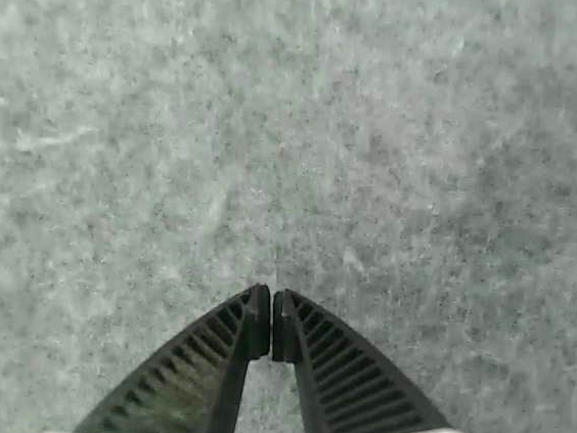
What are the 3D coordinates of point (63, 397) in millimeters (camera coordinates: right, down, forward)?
(-64, 52, 134)

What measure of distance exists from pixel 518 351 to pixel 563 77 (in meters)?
0.089

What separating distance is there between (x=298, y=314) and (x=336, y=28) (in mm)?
93

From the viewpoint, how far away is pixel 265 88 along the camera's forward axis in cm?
14.7

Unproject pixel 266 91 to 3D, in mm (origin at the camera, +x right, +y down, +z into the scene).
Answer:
(-7, -39, 147)

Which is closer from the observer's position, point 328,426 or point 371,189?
point 328,426

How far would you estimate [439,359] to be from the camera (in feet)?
0.437

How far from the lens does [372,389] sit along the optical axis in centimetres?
9.2

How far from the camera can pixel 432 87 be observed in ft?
0.482

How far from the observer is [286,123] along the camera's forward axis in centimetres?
14.6

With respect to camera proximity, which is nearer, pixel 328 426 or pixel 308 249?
pixel 328 426

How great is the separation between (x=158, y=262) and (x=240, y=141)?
0.044m

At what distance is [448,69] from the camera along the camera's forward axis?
14.8cm

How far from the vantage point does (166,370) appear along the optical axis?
9.5 cm

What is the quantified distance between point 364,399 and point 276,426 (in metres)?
0.053

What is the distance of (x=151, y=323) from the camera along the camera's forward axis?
0.136 metres

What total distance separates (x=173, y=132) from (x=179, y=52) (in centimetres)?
2.6

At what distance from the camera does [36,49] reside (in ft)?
0.494

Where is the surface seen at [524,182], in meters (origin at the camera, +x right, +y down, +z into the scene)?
(0.074, -0.011, 0.141)

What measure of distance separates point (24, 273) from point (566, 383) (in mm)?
163

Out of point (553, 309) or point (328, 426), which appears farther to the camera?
point (553, 309)
